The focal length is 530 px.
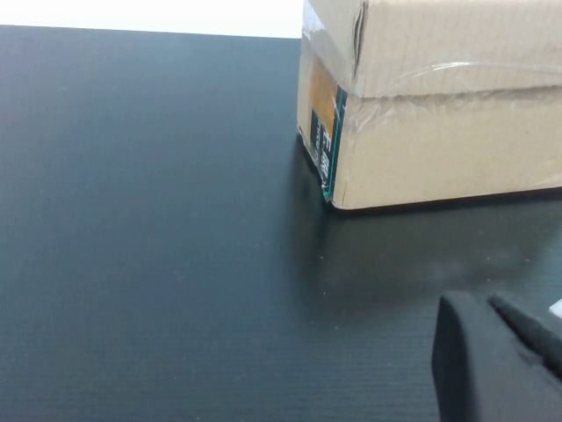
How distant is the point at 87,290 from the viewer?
0.958 ft

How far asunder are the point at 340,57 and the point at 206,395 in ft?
0.617

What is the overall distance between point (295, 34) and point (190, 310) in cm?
40.2

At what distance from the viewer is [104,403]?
0.242 meters

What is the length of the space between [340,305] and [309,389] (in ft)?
0.180

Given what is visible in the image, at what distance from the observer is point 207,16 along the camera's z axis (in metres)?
0.578

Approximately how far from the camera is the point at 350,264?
313 millimetres

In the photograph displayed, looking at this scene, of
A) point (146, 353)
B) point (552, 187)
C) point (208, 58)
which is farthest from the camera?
point (208, 58)

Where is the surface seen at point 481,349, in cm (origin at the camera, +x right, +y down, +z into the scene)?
(3.3, 2.1, 8.5)

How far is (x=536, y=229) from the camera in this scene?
1.131ft

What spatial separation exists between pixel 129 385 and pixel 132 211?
128 millimetres

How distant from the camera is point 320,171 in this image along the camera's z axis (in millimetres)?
360

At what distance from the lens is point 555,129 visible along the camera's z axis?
340 millimetres

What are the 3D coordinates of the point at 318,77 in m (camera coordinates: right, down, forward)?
(0.026, -0.091, 0.344)

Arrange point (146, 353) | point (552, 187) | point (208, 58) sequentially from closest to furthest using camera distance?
point (146, 353) < point (552, 187) < point (208, 58)

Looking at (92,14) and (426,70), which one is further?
(92,14)

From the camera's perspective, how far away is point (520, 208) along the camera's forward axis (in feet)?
1.181

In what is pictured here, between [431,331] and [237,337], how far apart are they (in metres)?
0.102

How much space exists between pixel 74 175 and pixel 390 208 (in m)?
0.219

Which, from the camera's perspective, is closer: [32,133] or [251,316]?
[251,316]

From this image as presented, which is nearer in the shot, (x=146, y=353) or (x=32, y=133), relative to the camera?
(x=146, y=353)

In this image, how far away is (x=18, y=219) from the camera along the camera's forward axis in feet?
1.099

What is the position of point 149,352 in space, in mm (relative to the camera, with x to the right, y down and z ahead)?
(-63, 66, 262)
